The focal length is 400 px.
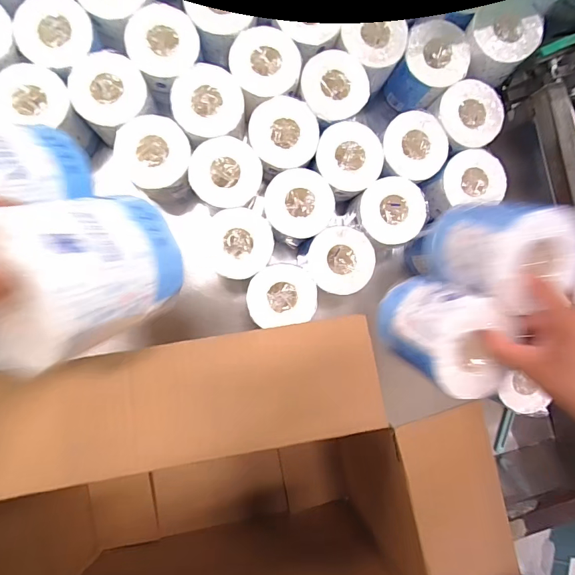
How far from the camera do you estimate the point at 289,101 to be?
558 mm

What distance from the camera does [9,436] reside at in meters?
0.328

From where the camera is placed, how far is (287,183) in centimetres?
56.0

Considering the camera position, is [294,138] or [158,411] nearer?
[158,411]

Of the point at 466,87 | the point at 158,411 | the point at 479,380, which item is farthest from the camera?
the point at 466,87

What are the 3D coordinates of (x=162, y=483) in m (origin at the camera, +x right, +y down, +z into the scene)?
(-0.201, 0.316, 0.638)

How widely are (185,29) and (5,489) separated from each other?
575 mm

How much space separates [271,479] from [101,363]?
400 millimetres

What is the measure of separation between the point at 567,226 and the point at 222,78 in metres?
0.458

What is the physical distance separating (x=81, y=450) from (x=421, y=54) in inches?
25.99

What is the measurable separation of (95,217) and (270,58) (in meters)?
0.424

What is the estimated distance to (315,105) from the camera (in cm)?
56.5

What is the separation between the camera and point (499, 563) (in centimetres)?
37.4

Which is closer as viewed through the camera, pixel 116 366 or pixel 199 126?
pixel 116 366

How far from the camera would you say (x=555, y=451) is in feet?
2.379

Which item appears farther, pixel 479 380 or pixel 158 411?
pixel 479 380

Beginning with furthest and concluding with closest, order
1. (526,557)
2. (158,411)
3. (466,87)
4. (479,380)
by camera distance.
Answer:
(526,557) → (466,87) → (479,380) → (158,411)

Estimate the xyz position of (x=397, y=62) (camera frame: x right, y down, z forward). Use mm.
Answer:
(167, -341, 599)

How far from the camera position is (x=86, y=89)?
1.738ft

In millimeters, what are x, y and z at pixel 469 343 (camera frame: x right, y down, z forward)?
(170, 53, 369)

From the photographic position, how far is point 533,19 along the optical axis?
57.6 centimetres

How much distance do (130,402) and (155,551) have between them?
39.5 cm

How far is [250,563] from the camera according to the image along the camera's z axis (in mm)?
537
